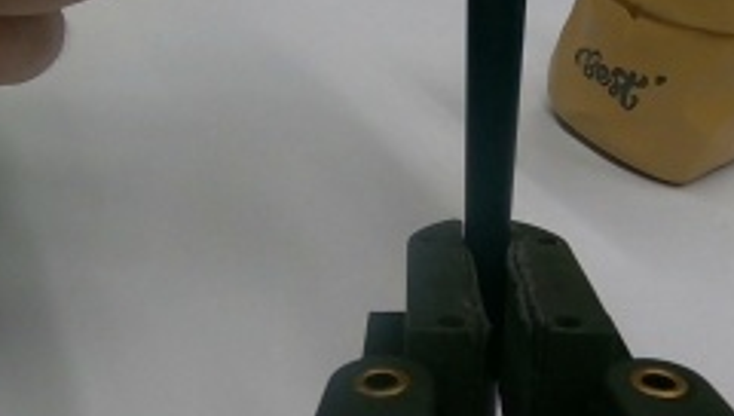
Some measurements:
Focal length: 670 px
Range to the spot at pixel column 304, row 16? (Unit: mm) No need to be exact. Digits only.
346
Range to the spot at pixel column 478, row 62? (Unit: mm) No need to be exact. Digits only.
74
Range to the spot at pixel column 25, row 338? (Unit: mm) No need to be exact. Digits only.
181
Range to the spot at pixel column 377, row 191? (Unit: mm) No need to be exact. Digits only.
232
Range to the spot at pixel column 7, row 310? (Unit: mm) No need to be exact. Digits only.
188
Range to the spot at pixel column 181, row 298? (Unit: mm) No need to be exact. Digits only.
192
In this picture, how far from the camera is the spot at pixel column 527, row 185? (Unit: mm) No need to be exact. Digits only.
236
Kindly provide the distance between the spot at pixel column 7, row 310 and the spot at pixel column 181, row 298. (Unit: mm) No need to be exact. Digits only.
46
